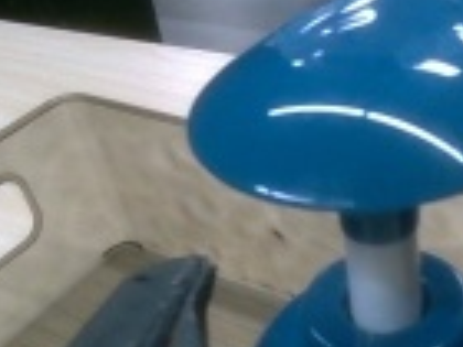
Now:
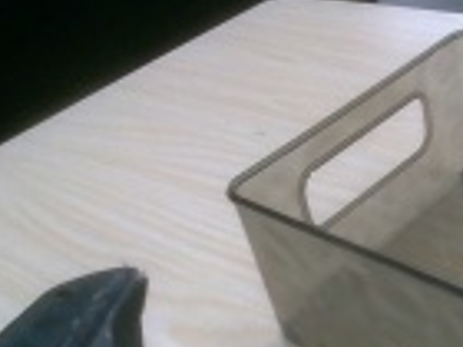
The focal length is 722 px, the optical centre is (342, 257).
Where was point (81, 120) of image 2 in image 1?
out of view
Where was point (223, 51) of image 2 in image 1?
out of view
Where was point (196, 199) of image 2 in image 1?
out of view
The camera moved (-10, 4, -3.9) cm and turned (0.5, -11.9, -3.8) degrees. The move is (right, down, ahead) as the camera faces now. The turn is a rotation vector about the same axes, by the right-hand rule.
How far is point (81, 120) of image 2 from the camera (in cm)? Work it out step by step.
Match in image 1: out of view, so can't triangulate
Depth ≈ 53.5 cm
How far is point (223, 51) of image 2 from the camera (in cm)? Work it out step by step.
Match in image 1: out of view, so can't triangulate
Depth ≈ 58.5 cm
